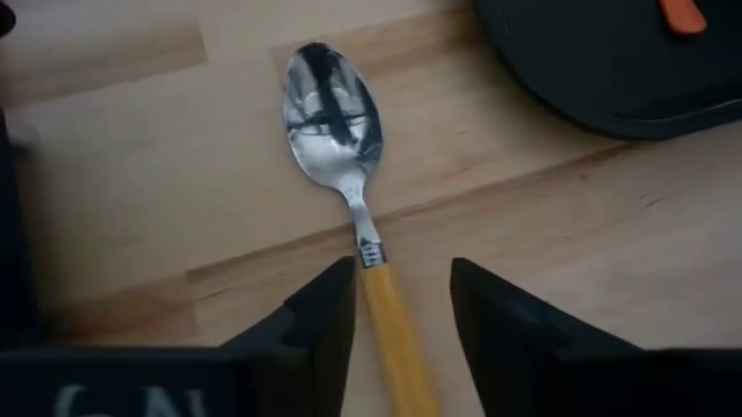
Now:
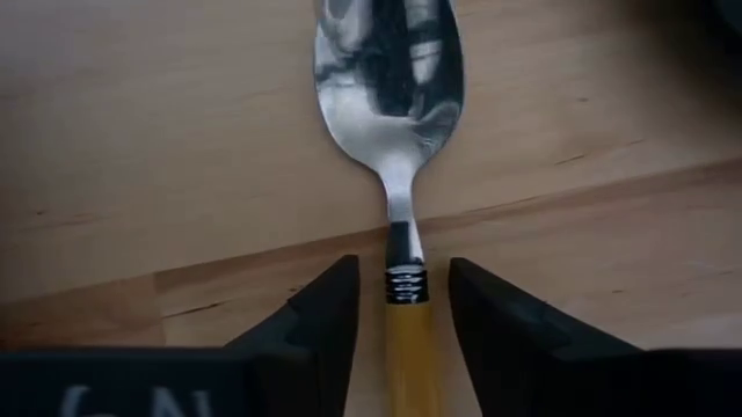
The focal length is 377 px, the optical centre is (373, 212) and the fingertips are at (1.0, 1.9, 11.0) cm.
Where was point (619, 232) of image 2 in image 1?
[495, 216]
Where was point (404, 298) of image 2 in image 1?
[371, 263]
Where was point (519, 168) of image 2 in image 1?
[427, 179]
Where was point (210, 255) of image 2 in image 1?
[226, 255]
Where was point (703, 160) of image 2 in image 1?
[540, 167]
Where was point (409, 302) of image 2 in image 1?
[375, 265]
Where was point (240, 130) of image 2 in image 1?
[242, 171]
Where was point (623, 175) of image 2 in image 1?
[492, 180]
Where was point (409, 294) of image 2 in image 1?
[374, 260]
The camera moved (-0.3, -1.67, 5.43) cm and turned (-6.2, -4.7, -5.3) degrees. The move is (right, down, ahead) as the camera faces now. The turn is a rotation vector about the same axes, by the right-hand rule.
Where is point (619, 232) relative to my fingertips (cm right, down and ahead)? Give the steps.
Match in image 1: (495, 216)
Lens distortion: small
Corrected for the turn = (495, 216) rotated by (6.2, 4.7, 5.3) degrees = (532, 188)
Disparity in x = 532 − 619 = -87 px
Pixels from centre = 532 − 373 = 159 px
Depth = (focal length × move right − pixels from centre × move ahead) / disparity = (377 × (-0.3) − 159 × 5.43) / (-87) = (-113.1 − 863.37) / (-87) = -976.47 / (-87) = 11.2 cm
Right of the camera = (x − centre x) × depth / focal length = (619 − 373) × 11.2 / 377 = 7.3 cm
Down from the camera = (y − centre y) × depth / focal length = (232 − 212) × 11.2 / 377 = 0.6 cm
From the fingertips = (right, down, depth) − fingertips = (7.3, 0.6, 11.2) − (1.0, 1.9, 11.0) = (6.3, -1.3, 0.2) cm
Would the fingertips close on that exact spot? no
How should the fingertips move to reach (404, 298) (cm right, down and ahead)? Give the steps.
Match in image 1: (371, 263)
Lens distortion: small
Corrected for the turn = (371, 263) rotated by (6.2, 4.7, 5.3) degrees = (399, 223)
Disparity in y = 223 − 298 = -75 px
Pixels from centre = 223 − 212 = 11 px
Depth = (focal length × move down − pixels from centre × move ahead) / disparity = (377 × (-1.67) − 11 × 5.43) / (-75) = (-629.59 − 59.73) / (-75) = -689.32 / (-75) = 9.2 cm
Right of the camera = (x − centre x) × depth / focal length = (404 − 373) × 9.2 / 377 = 0.8 cm
Down from the camera = (y − centre y) × depth / focal length = (298 − 212) × 9.2 / 377 = 2.1 cm
From the fingertips = (right, down, depth) − fingertips = (0.8, 2.1, 9.2) − (1.0, 1.9, 11.0) = (-0.2, 0.2, -1.8) cm
Would the fingertips close on that exact spot? yes
